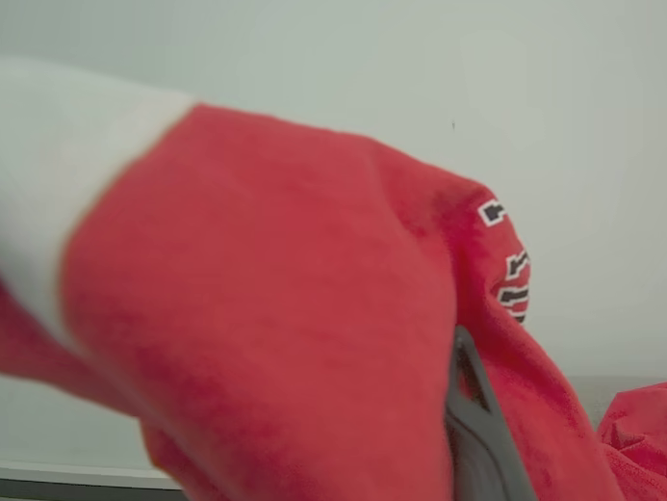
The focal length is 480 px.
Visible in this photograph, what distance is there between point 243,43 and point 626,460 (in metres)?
0.56

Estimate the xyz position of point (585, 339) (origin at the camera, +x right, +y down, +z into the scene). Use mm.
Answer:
(339, 118, 579)

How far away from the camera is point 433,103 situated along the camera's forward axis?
54.8 centimetres

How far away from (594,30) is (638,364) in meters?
0.43

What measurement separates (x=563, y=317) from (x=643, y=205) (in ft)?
0.57

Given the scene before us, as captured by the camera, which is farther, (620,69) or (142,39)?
(142,39)

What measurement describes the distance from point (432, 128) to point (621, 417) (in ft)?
1.24

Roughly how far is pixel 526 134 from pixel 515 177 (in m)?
0.05

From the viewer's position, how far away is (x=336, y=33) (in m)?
0.55

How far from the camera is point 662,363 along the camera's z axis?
0.56 meters

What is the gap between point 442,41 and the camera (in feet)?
1.74

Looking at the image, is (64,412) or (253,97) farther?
(64,412)

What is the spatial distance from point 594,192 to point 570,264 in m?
0.10

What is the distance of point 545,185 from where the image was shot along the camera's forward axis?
543 mm

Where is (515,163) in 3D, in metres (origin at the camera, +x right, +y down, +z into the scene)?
(0.214, -0.107, 0.544)

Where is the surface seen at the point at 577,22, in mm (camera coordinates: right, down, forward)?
(263, -253, 496)

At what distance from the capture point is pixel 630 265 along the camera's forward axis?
1.782 feet

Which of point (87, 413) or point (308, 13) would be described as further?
point (87, 413)

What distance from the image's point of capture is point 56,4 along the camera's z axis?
0.60 metres

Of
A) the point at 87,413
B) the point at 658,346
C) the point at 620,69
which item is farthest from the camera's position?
the point at 87,413

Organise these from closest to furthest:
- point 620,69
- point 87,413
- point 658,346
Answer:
point 620,69 → point 658,346 → point 87,413

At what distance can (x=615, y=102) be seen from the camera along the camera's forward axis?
50.5 cm

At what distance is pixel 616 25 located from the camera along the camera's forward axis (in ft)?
1.60
